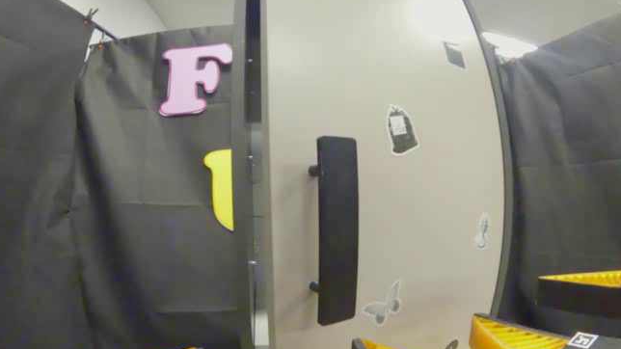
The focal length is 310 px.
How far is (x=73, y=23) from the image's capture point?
2.786ft

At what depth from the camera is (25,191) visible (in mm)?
645

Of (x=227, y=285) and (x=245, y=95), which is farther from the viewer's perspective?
(x=227, y=285)

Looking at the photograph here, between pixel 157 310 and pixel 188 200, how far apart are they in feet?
1.473

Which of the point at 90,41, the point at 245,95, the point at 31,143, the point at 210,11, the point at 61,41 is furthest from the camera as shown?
the point at 210,11

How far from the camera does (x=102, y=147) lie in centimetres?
90.8

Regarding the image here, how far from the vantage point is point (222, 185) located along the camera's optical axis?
984 mm

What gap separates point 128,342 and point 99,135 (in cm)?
86.6

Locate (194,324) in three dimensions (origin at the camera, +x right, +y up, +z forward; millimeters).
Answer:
(-368, -565, 852)

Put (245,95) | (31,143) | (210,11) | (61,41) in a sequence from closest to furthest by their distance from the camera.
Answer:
(245,95), (31,143), (61,41), (210,11)

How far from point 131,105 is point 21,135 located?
0.441 m

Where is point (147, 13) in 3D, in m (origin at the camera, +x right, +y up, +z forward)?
(-1.335, 1.615, 2.036)

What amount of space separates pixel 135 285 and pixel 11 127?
0.729 m

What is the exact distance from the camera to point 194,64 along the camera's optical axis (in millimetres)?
1070

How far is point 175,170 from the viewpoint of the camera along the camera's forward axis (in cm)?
96.6

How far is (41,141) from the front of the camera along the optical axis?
72.8 cm

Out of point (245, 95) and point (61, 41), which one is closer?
point (245, 95)

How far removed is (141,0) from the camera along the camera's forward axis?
1914mm

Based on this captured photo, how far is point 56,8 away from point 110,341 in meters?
1.479

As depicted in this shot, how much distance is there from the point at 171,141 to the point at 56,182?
0.453 meters

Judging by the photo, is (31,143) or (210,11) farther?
(210,11)

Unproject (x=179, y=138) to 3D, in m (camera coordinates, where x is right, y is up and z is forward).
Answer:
(-0.451, 0.147, 0.997)

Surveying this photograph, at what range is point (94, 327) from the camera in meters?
0.768
